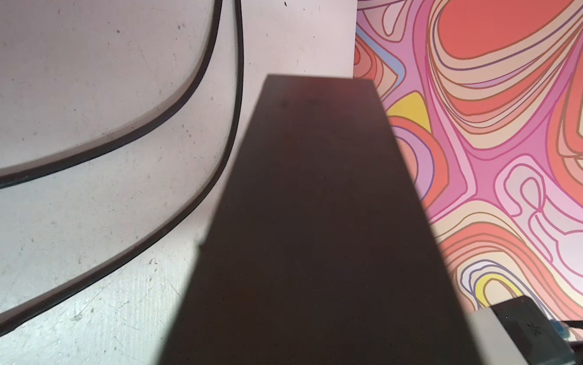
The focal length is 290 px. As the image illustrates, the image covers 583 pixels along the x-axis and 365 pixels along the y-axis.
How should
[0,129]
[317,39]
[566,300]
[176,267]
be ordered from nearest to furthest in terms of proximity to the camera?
1. [0,129]
2. [176,267]
3. [317,39]
4. [566,300]

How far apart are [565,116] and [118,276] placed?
0.75m

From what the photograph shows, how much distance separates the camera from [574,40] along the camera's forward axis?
1.670ft

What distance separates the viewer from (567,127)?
0.53 meters

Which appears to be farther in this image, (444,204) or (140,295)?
(444,204)

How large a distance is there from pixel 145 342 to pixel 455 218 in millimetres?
624

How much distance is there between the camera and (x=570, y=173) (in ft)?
1.74

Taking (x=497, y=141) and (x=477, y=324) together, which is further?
(x=497, y=141)

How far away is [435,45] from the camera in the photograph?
0.63 meters

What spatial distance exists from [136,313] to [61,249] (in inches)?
3.19

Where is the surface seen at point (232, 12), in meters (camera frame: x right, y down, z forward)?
(-0.060, -0.165, 0.302)

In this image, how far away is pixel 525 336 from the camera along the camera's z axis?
134 mm

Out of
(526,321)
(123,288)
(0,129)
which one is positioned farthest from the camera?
(123,288)

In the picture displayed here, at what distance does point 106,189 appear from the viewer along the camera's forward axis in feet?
0.71

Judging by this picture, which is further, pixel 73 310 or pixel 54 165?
pixel 73 310

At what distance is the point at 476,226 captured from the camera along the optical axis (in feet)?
2.04

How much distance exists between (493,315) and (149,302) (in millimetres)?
250

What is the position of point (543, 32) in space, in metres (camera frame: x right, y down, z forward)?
(0.503, -0.280, 0.530)

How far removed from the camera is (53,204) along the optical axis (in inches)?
7.54

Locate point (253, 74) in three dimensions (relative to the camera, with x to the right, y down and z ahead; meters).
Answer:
(-0.044, -0.119, 0.343)

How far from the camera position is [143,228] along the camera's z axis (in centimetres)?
24.7

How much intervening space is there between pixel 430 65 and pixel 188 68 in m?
0.58

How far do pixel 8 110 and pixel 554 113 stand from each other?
2.530 ft
